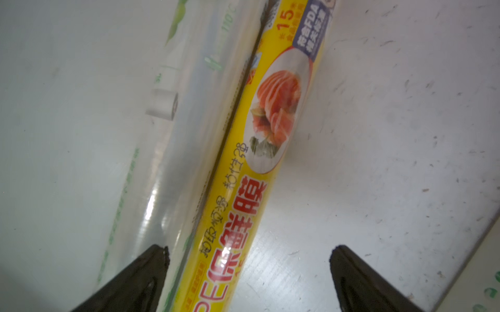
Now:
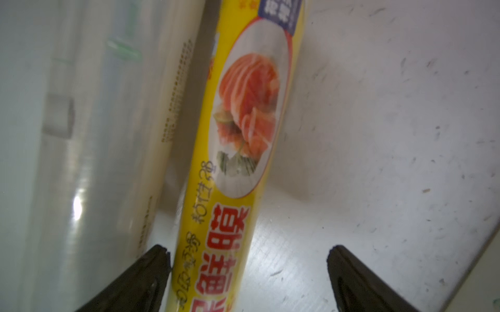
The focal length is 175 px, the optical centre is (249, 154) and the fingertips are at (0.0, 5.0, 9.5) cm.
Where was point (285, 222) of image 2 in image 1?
[303, 208]
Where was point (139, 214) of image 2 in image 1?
[200, 183]
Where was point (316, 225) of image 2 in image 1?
[330, 213]
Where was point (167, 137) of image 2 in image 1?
[225, 127]
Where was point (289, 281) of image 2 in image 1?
[304, 261]
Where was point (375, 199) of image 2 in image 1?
[381, 194]
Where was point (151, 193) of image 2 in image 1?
[210, 168]
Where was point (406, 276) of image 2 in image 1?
[407, 266]
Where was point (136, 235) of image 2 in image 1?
[196, 199]
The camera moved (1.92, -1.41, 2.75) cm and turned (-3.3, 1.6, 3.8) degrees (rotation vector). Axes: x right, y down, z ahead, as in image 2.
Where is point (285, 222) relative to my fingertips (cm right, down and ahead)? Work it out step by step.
Same point in image 1: (303, 208)
Lens distortion: small
With the camera's turn undone = (303, 208) rotated by (3.3, -1.6, -3.8) degrees = (300, 193)
Shift in y = 193 − 222 = -29 px
Pixels from centre = 193 − 154 = 39 px
Depth = (focal length × move down − pixels from centre × move ahead) ÷ shift = (175 × (-1.41) − 39 × 2.75) ÷ (-29) = (-246.75 − 107.25) ÷ (-29) = -354 ÷ (-29) = 12.2 cm
Right of the camera ≈ 2.5 cm
Down from the camera ≈ 4.4 cm
From the fingertips = (right, down, depth) − fingertips = (2.5, 4.4, 12.2) − (0.0, 5.0, 9.5) = (2.5, -0.6, 2.7) cm
Would closing now pinch that exact spot? no
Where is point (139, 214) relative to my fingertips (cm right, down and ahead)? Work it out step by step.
Same point in image 1: (200, 183)
Lens distortion: small
With the camera's turn undone = (200, 183) rotated by (3.3, -1.6, -3.8) degrees = (197, 176)
Shift in x = 197 − 139 = 58 px
Pixels from centre = 197 − 249 = -52 px
Depth = (focal length × move right − pixels from centre × move ahead) ÷ shift = (175 × 1.92 − (-52) × 2.75) ÷ 58 = (336 − (-143)) ÷ 58 = 479 ÷ 58 = 8.3 cm
Right of the camera ≈ -5.2 cm
Down from the camera ≈ 2.6 cm
From the fingertips = (right, down, depth) − fingertips = (-5.2, 2.6, 8.3) − (0.0, 5.0, 9.5) = (-5.2, -2.4, -1.2) cm
Would closing now pinch that exact spot? no
